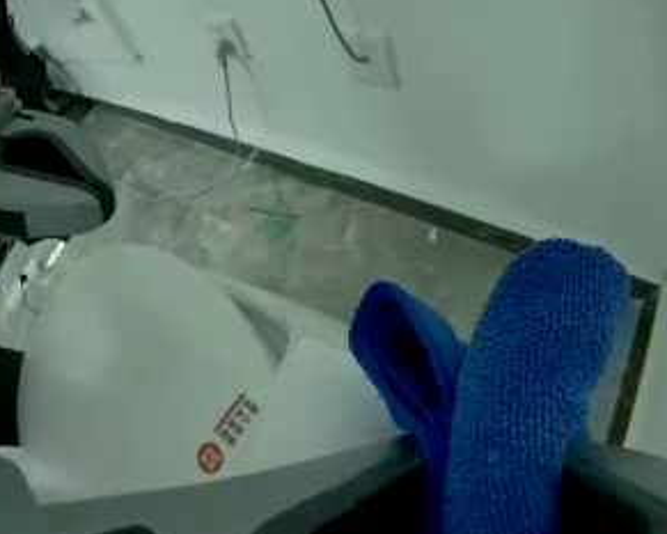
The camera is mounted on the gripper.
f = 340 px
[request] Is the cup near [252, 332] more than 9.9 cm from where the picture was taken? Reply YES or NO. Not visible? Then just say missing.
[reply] missing
